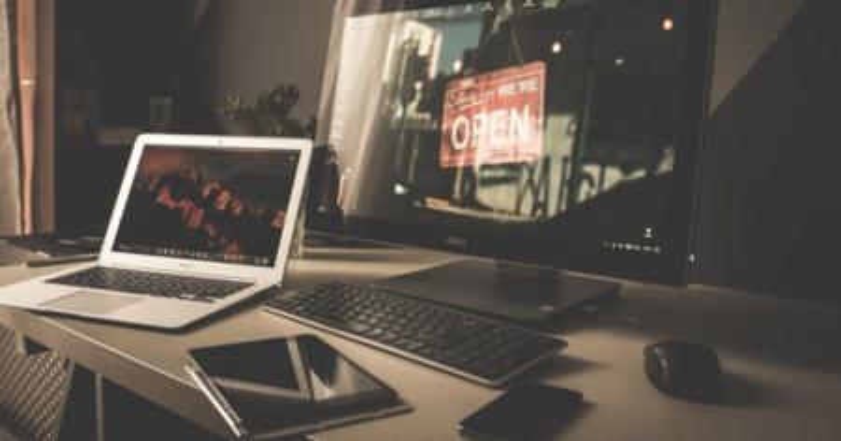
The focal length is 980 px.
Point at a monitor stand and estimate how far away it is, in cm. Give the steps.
Position in the image: (501, 288)
Opposite edges: (374, 283), (615, 294)
Apparent size = √((615 − 374)² + (294 − 283)²) = 241 px
Physical size ≈ 33.4 cm
Distance = focal length × physical size / apparent size = 980 × 33.4 / 241 = 135.8 cm
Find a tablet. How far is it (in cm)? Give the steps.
Position in the image: (290, 370)
Opposite edges: (189, 354), (395, 393)
Apparent size = √((395 − 189)² + (393 − 354)²) = 210 px
Physical size ≈ 21.4 cm
Distance = focal length × physical size / apparent size = 980 × 21.4 / 210 = 99.9 cm
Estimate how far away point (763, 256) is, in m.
1.48
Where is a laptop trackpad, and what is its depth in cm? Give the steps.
Position in the image: (90, 303)
Opposite edges: (38, 305), (142, 299)
Apparent size = √((142 − 38)² + (305 − 299)²) = 104 px
Physical size ≈ 13.3 cm
Distance = focal length × physical size / apparent size = 980 × 13.3 / 104 = 125.3 cm
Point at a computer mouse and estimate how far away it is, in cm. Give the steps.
Position in the image: (684, 370)
Opposite edges: (643, 352), (722, 387)
Apparent size = √((722 − 643)² + (387 − 352)²) = 86 px
Physical size ≈ 8.8 cm
Distance = focal length × physical size / apparent size = 980 × 8.8 / 86 = 100.3 cm
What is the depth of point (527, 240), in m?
1.31
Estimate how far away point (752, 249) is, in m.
1.49
